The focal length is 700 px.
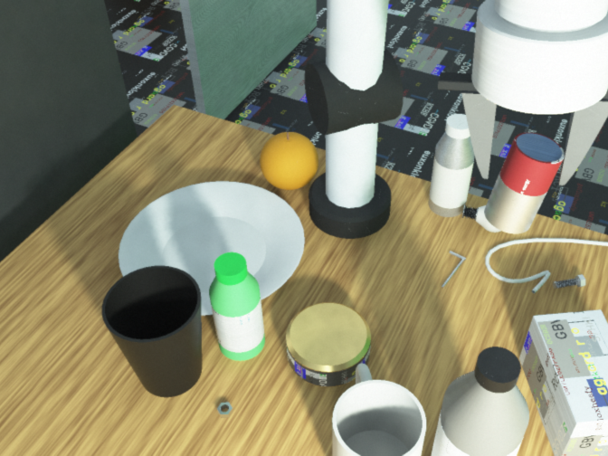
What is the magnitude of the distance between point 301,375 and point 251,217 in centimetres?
23.8

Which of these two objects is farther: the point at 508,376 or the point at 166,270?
the point at 166,270

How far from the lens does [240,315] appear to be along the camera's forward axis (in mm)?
664

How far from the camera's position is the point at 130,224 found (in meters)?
0.830

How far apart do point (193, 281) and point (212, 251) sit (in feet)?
0.569

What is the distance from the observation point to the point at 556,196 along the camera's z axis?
208.1 cm

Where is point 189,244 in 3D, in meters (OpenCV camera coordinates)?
(-0.136, 0.020, 0.829)

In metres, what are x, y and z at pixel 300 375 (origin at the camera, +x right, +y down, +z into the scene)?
(-0.003, 0.145, 0.689)

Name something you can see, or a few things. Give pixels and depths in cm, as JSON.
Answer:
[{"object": "battery", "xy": [523, 182], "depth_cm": 44.0}, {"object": "mug", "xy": [377, 419], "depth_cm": 63.6}, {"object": "bolt", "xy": [570, 282], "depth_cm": 76.4}, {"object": "bottle", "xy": [483, 409], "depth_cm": 49.1}]

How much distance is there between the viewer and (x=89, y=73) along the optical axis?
1.004 meters

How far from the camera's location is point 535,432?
0.649 metres

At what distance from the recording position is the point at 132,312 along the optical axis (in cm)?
67.6

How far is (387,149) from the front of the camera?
2.261m

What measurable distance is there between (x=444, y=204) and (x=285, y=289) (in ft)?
0.733

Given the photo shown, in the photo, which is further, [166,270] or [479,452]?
[166,270]

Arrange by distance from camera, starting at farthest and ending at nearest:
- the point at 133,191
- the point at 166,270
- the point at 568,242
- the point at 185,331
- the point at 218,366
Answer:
the point at 133,191, the point at 568,242, the point at 218,366, the point at 166,270, the point at 185,331

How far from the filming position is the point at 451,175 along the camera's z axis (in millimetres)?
808

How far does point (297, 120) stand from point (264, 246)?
161.0 cm
